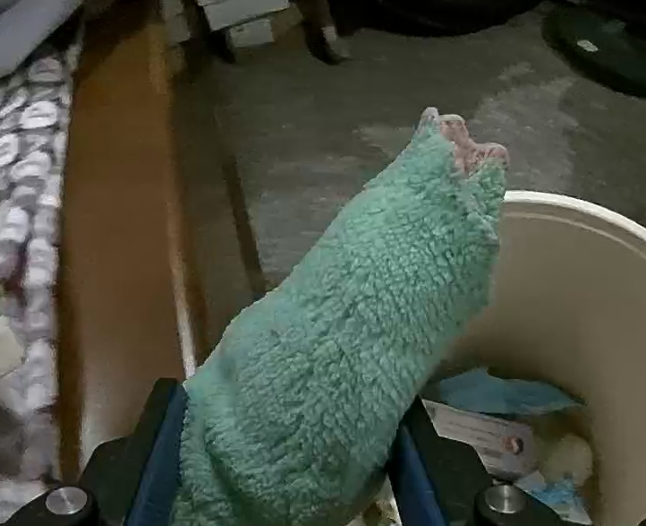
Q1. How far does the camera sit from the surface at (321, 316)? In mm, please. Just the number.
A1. 99

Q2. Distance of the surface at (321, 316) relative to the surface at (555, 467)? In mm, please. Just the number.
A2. 408

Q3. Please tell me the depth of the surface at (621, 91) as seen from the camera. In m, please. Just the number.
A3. 0.870

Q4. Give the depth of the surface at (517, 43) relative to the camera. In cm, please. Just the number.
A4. 99.2

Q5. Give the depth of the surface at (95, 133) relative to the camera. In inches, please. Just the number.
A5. 12.3

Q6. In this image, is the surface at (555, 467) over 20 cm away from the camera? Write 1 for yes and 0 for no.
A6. 1

